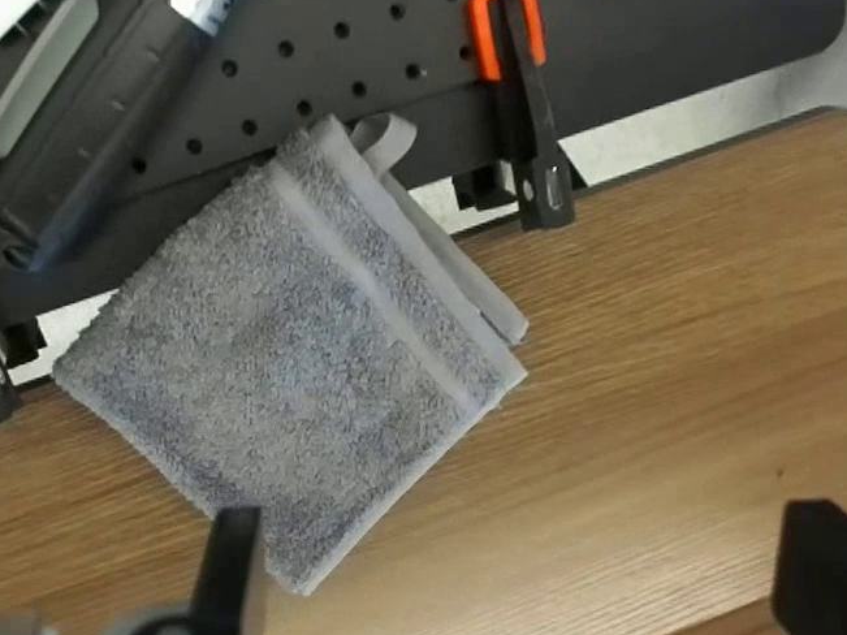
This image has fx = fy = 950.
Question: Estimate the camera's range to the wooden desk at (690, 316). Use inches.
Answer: 20.2 inches

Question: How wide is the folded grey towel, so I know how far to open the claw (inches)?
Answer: 7.1 inches

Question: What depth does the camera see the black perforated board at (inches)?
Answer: 16.6 inches

